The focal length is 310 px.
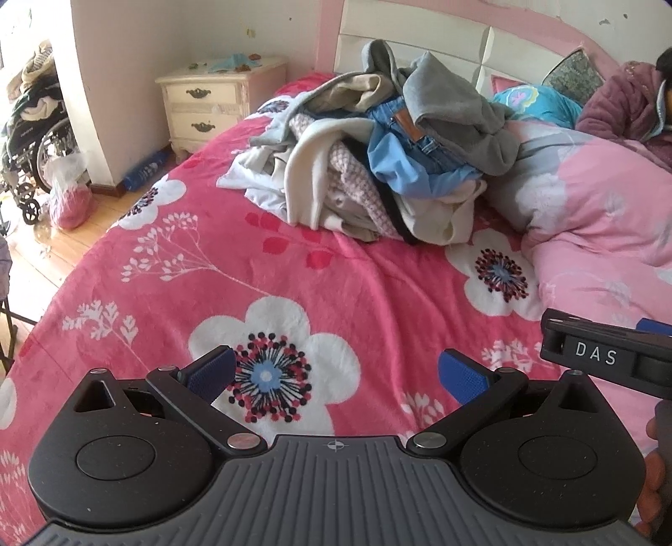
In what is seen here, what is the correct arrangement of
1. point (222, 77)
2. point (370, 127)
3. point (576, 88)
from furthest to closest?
point (222, 77), point (576, 88), point (370, 127)

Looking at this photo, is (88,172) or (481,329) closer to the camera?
(481,329)

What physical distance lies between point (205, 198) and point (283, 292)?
11.20 inches

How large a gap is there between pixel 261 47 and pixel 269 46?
4.7 centimetres

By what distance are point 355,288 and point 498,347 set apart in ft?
0.781

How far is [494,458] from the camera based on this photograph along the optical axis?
52 millimetres

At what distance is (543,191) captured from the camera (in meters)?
0.435

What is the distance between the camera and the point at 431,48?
0.962 metres

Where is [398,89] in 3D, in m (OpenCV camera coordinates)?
(0.104, -0.320, 0.461)

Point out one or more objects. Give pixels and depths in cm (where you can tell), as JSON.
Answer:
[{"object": "cream nightstand", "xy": [209, 105], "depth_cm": 115.8}, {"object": "wheelchair", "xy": [30, 139]}, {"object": "grey hoodie", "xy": [457, 113], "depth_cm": 43.3}, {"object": "red flowered bedspread", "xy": [209, 261], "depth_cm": 49.6}]

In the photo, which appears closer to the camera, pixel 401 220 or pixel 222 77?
pixel 401 220

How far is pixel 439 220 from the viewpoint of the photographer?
0.513m

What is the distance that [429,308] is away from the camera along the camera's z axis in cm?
45.9

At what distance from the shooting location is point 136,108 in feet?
3.859

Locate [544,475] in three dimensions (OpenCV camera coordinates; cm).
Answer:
(4.1, 3.9, 4.3)

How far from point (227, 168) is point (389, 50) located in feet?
1.406

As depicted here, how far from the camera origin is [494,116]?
1.685 feet

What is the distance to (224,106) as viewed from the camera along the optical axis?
115.3 centimetres
